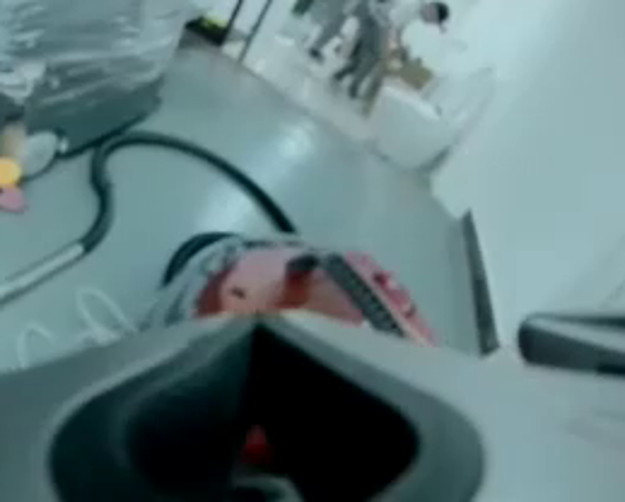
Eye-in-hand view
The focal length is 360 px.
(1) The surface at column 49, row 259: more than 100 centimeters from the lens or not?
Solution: No
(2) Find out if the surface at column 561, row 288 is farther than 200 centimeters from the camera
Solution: No
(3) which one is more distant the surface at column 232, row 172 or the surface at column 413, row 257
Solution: The surface at column 413, row 257
